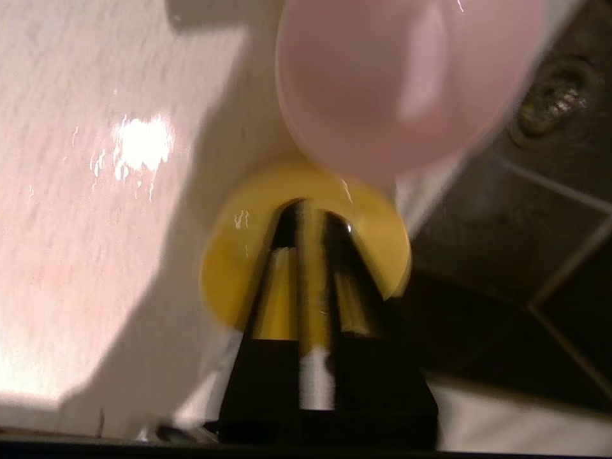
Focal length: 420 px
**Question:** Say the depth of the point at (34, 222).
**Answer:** about 24.6 centimeters

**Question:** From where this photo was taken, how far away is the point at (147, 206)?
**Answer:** about 26.4 centimeters

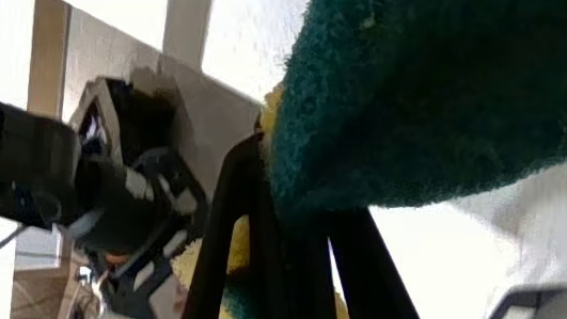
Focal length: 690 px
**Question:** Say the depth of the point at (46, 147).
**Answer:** about 55.5 centimeters

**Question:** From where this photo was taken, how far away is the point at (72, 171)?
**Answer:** about 58.1 centimeters

